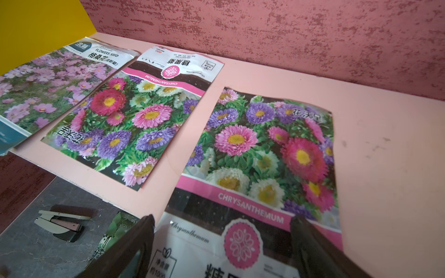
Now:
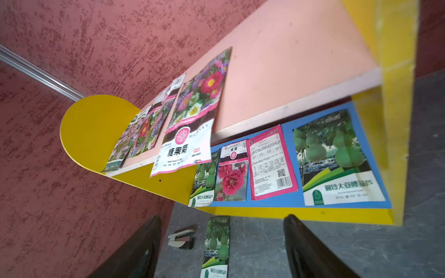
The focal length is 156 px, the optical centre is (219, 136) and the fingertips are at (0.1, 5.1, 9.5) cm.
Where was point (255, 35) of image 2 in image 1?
[379, 139]
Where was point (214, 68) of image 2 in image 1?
[305, 129]
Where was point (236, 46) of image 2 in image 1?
[338, 119]
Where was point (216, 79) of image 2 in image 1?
[313, 160]
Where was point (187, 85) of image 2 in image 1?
[232, 96]
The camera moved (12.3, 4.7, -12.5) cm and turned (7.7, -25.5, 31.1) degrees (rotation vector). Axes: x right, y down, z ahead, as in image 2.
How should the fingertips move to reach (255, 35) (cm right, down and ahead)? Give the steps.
Same point in image 1: (379, 139)
Lens distortion: small
Without the rotation = (379, 139) rotated by (-7.7, 25.5, -31.1) degrees = (598, -22)
Shift in x = 598 - 255 = 343 px
Pixels from centre = 598 - 219 = 379 px
Depth = (focal length × move right - pixels from centre × move ahead) / shift = (156 × 12.3 - 379 × (-12.5)) / 343 = (1918.8 - (-4737.5)) / 343 = 6656.3 / 343 = 19.4 cm
Right of the camera ≈ 4.5 cm
Down from the camera ≈ -11.7 cm
Offset = (right, down, depth) - fingertips = (4.5, -11.7, 19.4) - (0.1, 5.1, 9.5) = (4.4, -16.8, 9.9) cm
Would closing now pinch that exact spot? no
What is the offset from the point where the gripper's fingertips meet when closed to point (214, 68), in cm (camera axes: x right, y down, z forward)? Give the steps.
Same point in image 1: (305, 129)
Lens distortion: small
Without the rotation = (305, 129) rotated by (-7.7, 25.5, -31.1) degrees = (407, 65)
Shift in x = 407 - 214 = 193 px
Pixels from centre = 407 - 219 = 188 px
Depth = (focal length × move right - pixels from centre × move ahead) / shift = (156 × 12.3 - 188 × (-12.5)) / 193 = (1918.8 - (-2350)) / 193 = 4268.8 / 193 = 22.1 cm
Right of the camera ≈ -0.8 cm
Down from the camera ≈ -8.9 cm
Offset = (right, down, depth) - fingertips = (-0.8, -8.9, 22.1) - (0.1, 5.1, 9.5) = (-0.9, -14.0, 12.6) cm
Would closing now pinch that exact spot? no
